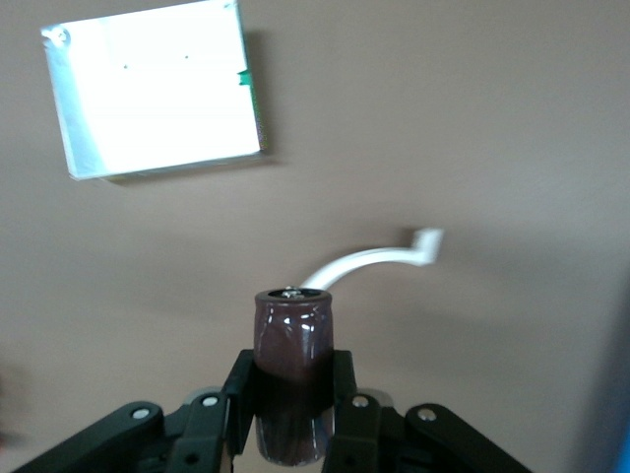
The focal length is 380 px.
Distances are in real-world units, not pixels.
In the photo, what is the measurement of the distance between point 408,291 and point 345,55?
182 millimetres

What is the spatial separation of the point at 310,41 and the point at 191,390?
290 mm

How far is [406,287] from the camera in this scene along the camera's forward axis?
297 mm

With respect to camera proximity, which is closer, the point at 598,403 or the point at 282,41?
the point at 282,41

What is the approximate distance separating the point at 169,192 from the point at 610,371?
37.4 centimetres

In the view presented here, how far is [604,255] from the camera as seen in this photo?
0.287 metres

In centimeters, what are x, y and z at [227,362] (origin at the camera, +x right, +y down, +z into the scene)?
(-7.4, 9.9, 31.2)

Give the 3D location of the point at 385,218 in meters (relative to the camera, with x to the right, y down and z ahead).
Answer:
(0.051, -0.017, 0.290)

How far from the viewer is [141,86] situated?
247 millimetres

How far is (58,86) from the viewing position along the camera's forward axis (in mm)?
249

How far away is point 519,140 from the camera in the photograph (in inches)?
10.95

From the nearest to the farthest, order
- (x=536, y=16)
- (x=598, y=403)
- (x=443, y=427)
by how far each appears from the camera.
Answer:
(x=443, y=427) → (x=536, y=16) → (x=598, y=403)

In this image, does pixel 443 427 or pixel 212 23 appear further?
pixel 212 23

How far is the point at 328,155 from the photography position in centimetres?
28.6

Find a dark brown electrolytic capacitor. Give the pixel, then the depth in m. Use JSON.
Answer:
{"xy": [294, 334], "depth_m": 0.134}

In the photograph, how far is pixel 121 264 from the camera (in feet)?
0.999

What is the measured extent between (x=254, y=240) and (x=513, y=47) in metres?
0.235

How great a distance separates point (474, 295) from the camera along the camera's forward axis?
295mm
